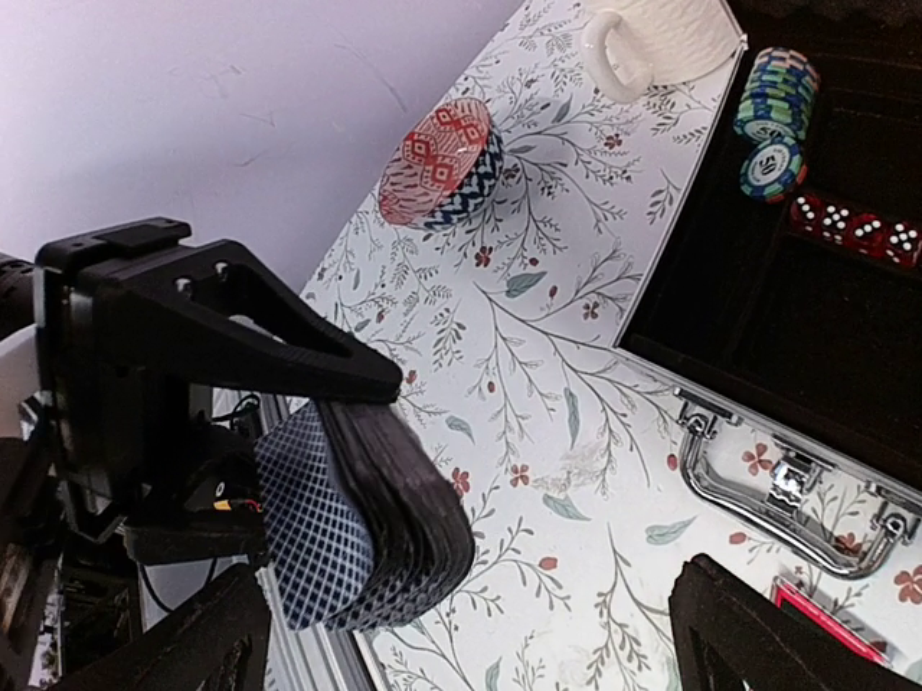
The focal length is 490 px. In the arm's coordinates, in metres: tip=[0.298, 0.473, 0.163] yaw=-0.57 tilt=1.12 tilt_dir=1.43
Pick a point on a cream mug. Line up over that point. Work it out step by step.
Cream mug: at (660, 42)
Where the gripper would land: (683, 576)
Offset right in the picture ≈ 0.082 m (measured parallel to the ground, though from here the point appears left of the landing spot)
Offset up in the picture ≈ 0.287 m
Picture right, in the arm's axes = (cos(yaw), sin(yaw)) = (cos(-0.57), sin(-0.57)) = (0.842, -0.540)
Picture up, in the arm's axes = (-sin(yaw), cos(yaw)) = (0.540, 0.842)
Move = offset right · picture right + offset up · picture up = 0.082 · (0.842, -0.540) + 0.287 · (0.540, 0.842) = (0.224, 0.197) m
Goal = tip + move = (0.298, 0.473) + (0.224, 0.197) = (0.522, 0.670) m
Length of the move = √(0.224² + 0.197²) = 0.298 m
Lined up before moving (within 0.02 m)? 0.298 ≥ 0.02, so no
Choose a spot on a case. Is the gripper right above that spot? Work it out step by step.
Case: at (785, 334)
Where the gripper would land: (683, 576)
Offset right in the picture ≈ 0.071 m
Offset up in the picture ≈ 0.094 m
Picture right, in the arm's axes = (cos(yaw), sin(yaw)) = (cos(-0.57), sin(-0.57)) = (0.842, -0.540)
Picture up, in the arm's axes = (-sin(yaw), cos(yaw)) = (0.540, 0.842)
Move = offset right · picture right + offset up · picture up = 0.071 · (0.842, -0.540) + 0.094 · (0.540, 0.842) = (0.111, 0.041) m
Goal = tip + move = (0.298, 0.473) + (0.111, 0.041) = (0.409, 0.514) m
Length of the move = √(0.111² + 0.041²) = 0.118 m
Lined up (within 0.02 m)? 0.118 ≥ 0.02, so no
